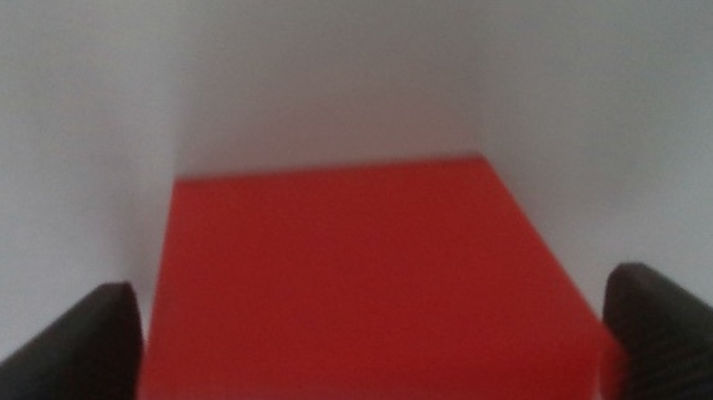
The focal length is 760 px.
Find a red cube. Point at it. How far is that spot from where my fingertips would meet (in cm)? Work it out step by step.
Where the fingertips would meet: pixel (386, 326), depth ≈ 11.9 cm
Red cube: pixel (364, 300), depth ≈ 10.1 cm
Ahead = object depth − fingertip depth = 10.1 − 11.9 = -1.8 cm
Right of the fingertips ≈ -0.4 cm
Down from the fingertips ≈ -0.8 cm
Total distance = √(ahead² + right² + down²) = √((-1.8)² + (-0.4)² + (-0.8)²) = 2.0 cm
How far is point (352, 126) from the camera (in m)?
0.129
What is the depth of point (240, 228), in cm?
11.5
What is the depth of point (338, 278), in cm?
10.4
